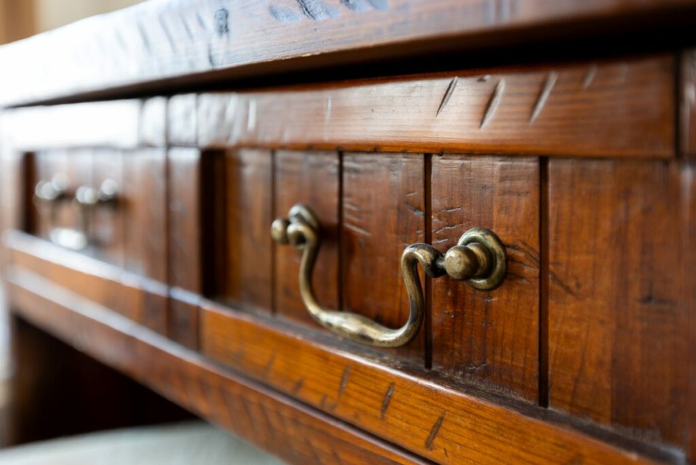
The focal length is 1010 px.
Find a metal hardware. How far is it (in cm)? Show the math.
Position in the image: (363, 329)
Edges: (300, 275), (504, 275)
Apparent size = 504 - 300 = 204 px
True size: about 8.0 cm
Depth = focal length * true size / apparent size = 1010 * 8.0 / 204 = 39.6 cm
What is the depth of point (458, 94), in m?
0.38
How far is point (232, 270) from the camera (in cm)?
52.6
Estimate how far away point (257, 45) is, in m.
0.43
